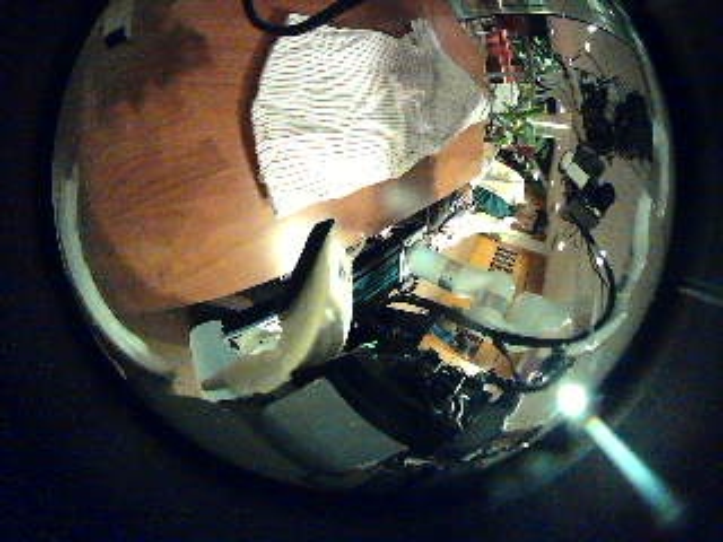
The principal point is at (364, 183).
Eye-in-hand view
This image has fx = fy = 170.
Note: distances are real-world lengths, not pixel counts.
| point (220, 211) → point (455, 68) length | 44.9 centimeters |
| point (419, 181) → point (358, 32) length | 28.6 centimeters |
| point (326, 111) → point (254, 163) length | 8.7 centimeters |
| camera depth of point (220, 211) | 13.0 centimeters |
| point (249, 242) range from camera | 15.3 centimeters |
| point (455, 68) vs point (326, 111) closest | Point (326, 111) |
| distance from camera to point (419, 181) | 34.9 centimeters |
